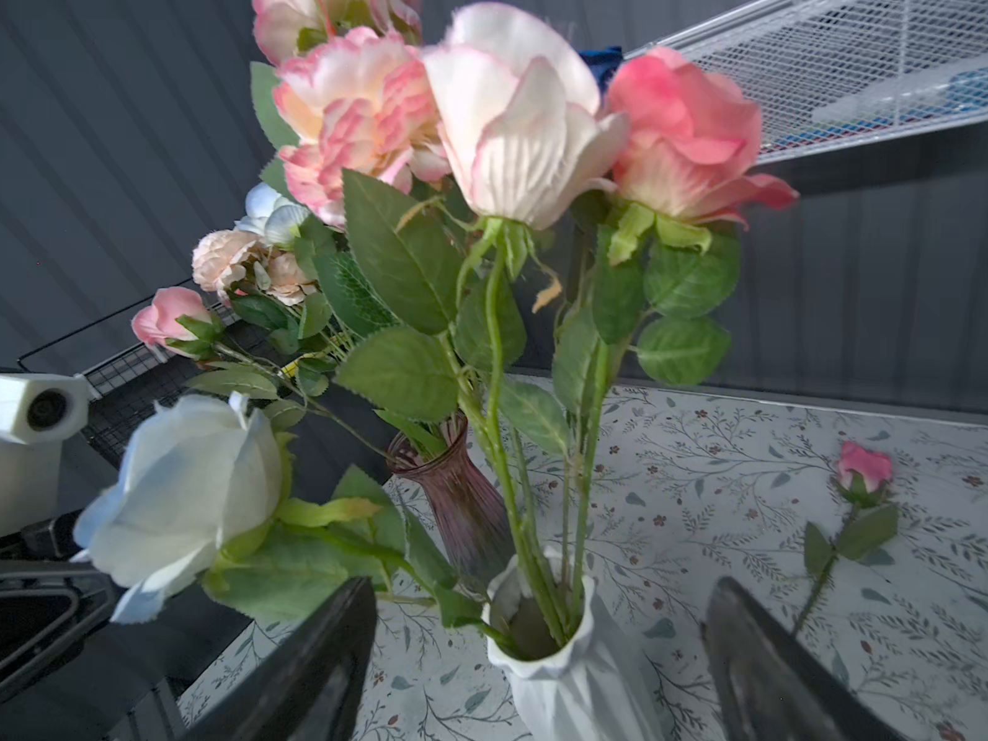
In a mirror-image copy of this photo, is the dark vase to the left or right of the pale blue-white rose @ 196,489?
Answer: left
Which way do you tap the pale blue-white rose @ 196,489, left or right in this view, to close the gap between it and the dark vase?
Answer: right
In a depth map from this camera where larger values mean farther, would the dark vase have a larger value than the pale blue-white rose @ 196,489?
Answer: yes
